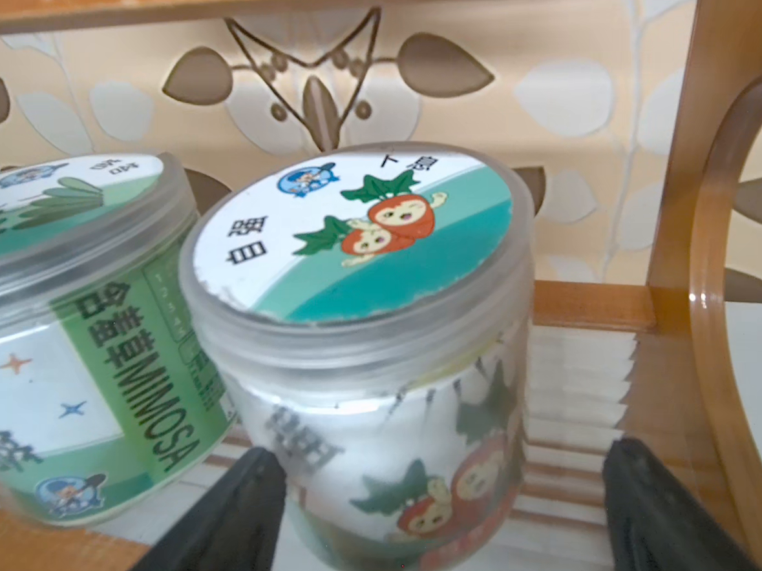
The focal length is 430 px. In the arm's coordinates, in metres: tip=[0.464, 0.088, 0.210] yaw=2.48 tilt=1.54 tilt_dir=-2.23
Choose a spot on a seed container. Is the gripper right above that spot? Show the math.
Seed container: pixel (362, 262)
Where the gripper would land: (438, 471)
Gap right in the image ≈ -0.013 m
Gap up in the image ≈ 0.017 m
Image right, in the arm's axes = (cos(yaw), sin(yaw)) = (cos(2.48), sin(2.48)) = (-0.789, 0.614)
Image up, in the arm's axes = (-sin(yaw), cos(yaw)) = (-0.614, -0.789)
Move = gap right * image right + gap up * image up = -0.013 * (-0.789, 0.614) + 0.017 * (-0.614, -0.789) = (0.000, -0.021) m
Goal = tip + move = (0.464, 0.088) + (0.000, -0.021) = (0.464, 0.067) m
Distance to move = sqrt(0.000^2 + (-0.021)^2) = 0.021 m
Lined up (within 0.02 m)? 0.021 >= 0.02, so no
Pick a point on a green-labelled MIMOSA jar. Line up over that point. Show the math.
Green-labelled MIMOSA jar: pixel (28, 316)
Where the gripper would land: (438, 471)
Gap right in the image ≈ -0.097 m
Gap up in the image ≈ 0.022 m
Image right, in the arm's axes = (cos(yaw), sin(yaw)) = (cos(2.48), sin(2.48)) = (-0.789, 0.614)
Image up, in the arm's axes = (-sin(yaw), cos(yaw)) = (-0.614, -0.789)
Move = gap right * image right + gap up * image up = -0.097 * (-0.789, 0.614) + 0.022 * (-0.614, -0.789) = (0.063, -0.077) m
Goal = tip + move = (0.464, 0.088) + (0.063, -0.077) = (0.527, 0.011) m
Distance to move = sqrt(0.063^2 + (-0.077)^2) = 0.099 m
Lined up already (within 0.02 m)? 0.099 >= 0.02, so no
